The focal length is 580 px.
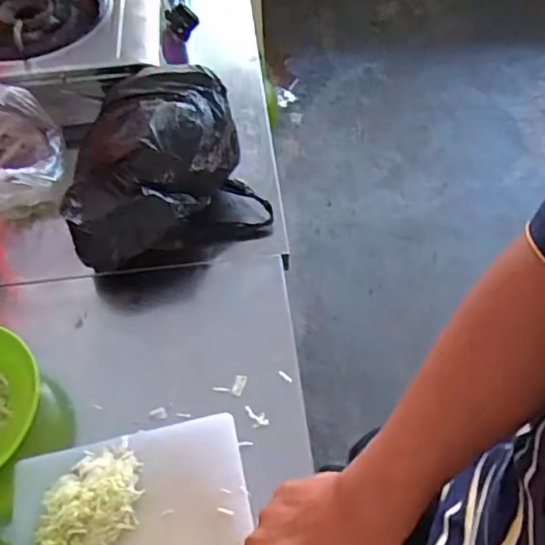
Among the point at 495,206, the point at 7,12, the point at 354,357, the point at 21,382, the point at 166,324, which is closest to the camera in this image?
the point at 21,382

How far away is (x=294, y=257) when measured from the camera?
1.53 metres

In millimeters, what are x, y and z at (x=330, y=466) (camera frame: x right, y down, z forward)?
(126, 420, 1254)

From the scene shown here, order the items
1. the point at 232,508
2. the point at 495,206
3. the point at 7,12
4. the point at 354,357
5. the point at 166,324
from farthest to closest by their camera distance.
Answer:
the point at 495,206 > the point at 354,357 > the point at 7,12 > the point at 166,324 > the point at 232,508

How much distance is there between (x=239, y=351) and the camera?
1.997 feet

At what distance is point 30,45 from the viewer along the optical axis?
2.529 ft

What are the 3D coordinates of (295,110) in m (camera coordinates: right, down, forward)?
(0.076, -0.532, 1.902)

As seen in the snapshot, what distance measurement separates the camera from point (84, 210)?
61.4 centimetres

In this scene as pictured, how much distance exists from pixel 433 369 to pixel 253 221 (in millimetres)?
380

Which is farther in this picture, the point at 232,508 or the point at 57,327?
the point at 57,327

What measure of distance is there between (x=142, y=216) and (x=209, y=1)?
3.632 ft

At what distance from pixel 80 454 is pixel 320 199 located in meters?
1.25

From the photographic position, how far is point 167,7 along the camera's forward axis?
0.80m

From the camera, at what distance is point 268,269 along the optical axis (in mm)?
671

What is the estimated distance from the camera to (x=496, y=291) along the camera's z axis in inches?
14.45

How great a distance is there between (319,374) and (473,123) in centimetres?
103.6

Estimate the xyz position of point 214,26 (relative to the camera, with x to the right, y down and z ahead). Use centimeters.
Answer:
(-16.1, -68.1, 160.6)

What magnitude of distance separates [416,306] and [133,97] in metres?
1.05

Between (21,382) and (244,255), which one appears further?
(244,255)

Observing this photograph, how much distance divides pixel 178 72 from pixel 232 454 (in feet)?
1.45

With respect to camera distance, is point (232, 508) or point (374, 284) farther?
point (374, 284)

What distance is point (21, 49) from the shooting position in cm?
74.3

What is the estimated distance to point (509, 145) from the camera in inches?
72.39
